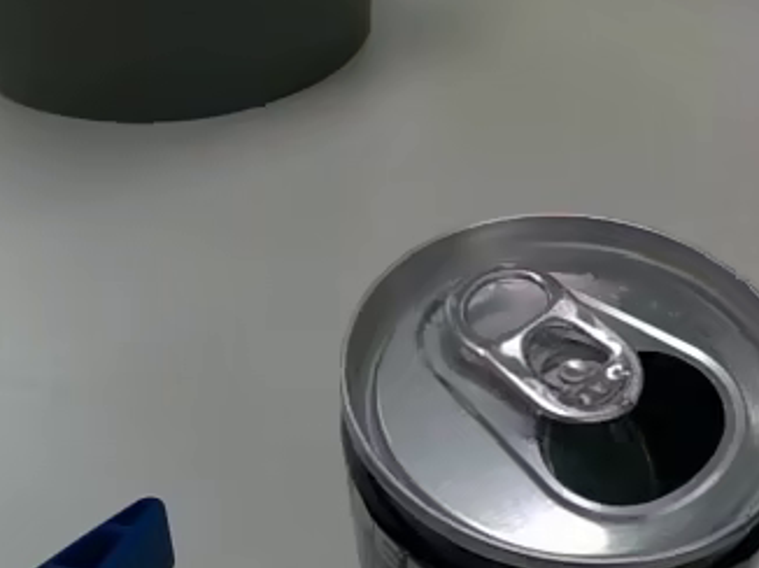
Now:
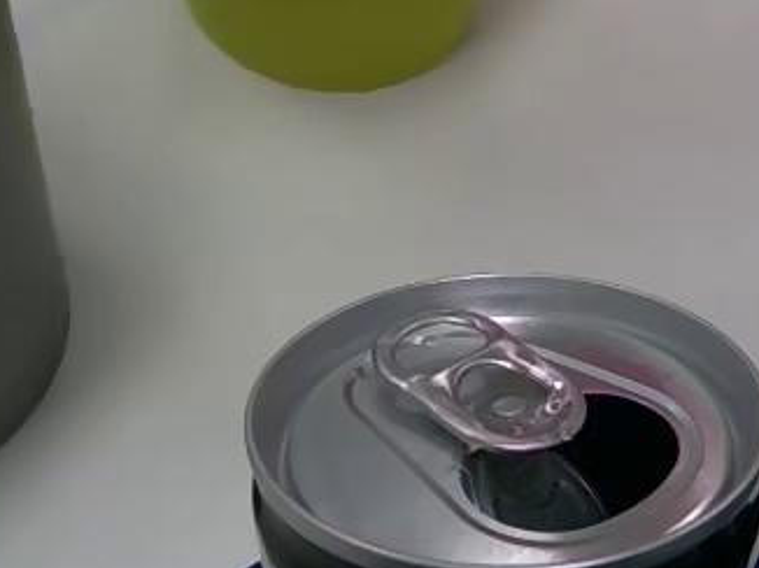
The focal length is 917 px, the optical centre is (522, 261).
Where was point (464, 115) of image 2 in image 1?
out of view
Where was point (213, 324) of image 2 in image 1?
[517, 32]
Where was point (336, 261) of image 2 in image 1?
[636, 6]
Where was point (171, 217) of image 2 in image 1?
out of view
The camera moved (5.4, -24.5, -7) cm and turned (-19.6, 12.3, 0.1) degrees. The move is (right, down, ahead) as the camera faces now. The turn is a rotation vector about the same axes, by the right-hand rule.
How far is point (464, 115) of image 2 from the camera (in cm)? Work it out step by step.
Same point in image 1: out of view, so can't triangulate
Depth by eye: about 47.7 cm
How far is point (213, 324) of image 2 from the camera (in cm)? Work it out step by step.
Same point in image 1: (517, 32)
Lens distortion: small
With the camera's turn undone = (517, 32) rotated by (19.6, -12.3, -0.1) degrees = (296, -362)
Shift in y = -362 - 324 = -686 px
Pixels from centre = -362 - 261 = -623 px
Depth = (focal length * move down - pixels from centre * move ahead) / shift = (917 * (-24.5) - (-623) * (-7)) / (-686) = (-22466.5 - 4361) / (-686) = -26827.5 / (-686) = 39.1 cm
